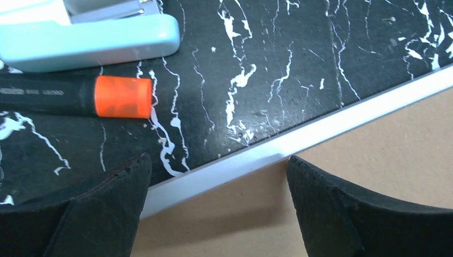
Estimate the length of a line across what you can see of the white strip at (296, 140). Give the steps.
Actual size ≈ 1.5 cm
Endpoints: (292, 131), (300, 150)
Size in pixels = sqrt((300 - 292)^2 + (150 - 131)^2) = 21 px
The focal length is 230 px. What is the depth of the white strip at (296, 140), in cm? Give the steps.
Distance = focal length * actual size / size in pixels = 230 * 1.5 / 21 = 16.4 cm
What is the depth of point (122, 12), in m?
0.14
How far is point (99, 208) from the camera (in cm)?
8.6
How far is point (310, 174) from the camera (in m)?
0.11
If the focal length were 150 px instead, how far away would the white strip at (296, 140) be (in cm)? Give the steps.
Distance = focal length * actual size / size in pixels = 150 * 1.5 / 21 = 10.7 cm
